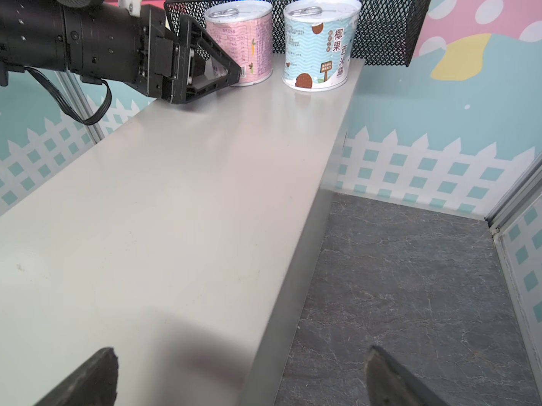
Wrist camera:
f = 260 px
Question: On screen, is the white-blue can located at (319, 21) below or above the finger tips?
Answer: Above.

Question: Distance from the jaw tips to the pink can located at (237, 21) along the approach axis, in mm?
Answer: Approx. 255 millimeters.

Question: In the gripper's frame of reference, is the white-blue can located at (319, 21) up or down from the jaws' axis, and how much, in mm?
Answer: Up: 133 millimeters.

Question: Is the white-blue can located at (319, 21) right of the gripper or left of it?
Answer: Right.

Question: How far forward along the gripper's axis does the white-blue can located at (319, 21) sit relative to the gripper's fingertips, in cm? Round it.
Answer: Approx. 22 centimeters.

